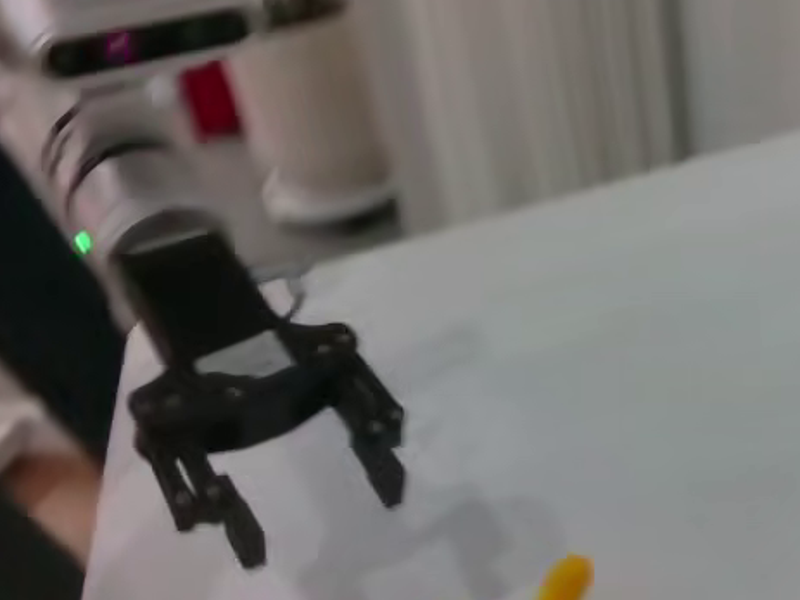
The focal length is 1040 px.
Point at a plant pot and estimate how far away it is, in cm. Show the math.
Position in the image: (299, 76)
Edges: (285, 28), (338, 219)
Apparent span = √((338 − 285)² + (219 − 28)²) = 198 px
Physical span ≈ 46.0 cm
Depth = focal length × physical span / apparent span = 1040 × 46.0 / 198 = 241.6 cm
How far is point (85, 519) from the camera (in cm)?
187.2
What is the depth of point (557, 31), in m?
1.69
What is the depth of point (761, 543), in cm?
46.3
